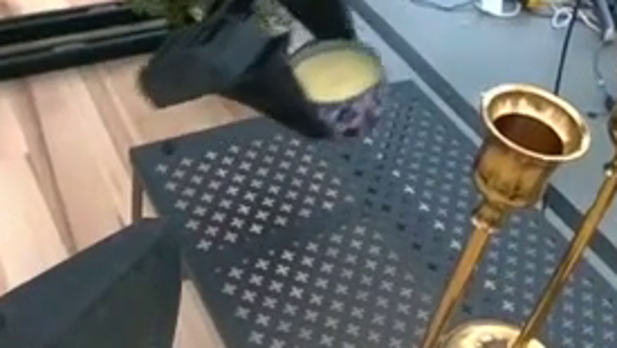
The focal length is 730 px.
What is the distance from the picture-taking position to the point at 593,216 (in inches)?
11.16

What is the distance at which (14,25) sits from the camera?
71.8 centimetres

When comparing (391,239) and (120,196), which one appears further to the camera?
(120,196)

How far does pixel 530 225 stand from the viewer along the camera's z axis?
455 mm

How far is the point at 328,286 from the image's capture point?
403 mm

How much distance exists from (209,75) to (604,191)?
0.558 feet

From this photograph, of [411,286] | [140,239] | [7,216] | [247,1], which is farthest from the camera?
[7,216]

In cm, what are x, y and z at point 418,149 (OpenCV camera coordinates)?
(7.5, -1.7, 49.3)

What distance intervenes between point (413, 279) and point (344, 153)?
4.05 inches

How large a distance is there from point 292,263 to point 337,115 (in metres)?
0.086

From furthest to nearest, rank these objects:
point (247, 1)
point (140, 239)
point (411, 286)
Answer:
1. point (411, 286)
2. point (247, 1)
3. point (140, 239)

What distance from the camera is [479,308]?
1.330 ft

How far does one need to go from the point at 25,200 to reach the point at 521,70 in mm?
1990

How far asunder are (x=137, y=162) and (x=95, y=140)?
0.712 feet

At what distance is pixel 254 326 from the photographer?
37.9cm

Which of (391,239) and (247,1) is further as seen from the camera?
(391,239)

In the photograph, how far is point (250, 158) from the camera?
463 millimetres

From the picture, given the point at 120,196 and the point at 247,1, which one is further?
the point at 120,196

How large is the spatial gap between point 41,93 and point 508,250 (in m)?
0.454

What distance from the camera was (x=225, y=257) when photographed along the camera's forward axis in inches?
15.99

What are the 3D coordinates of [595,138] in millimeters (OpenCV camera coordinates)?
(850, -107, 2114)

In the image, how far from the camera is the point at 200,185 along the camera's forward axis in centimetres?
44.1

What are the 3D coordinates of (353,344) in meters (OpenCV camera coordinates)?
(0.024, 0.086, 0.380)
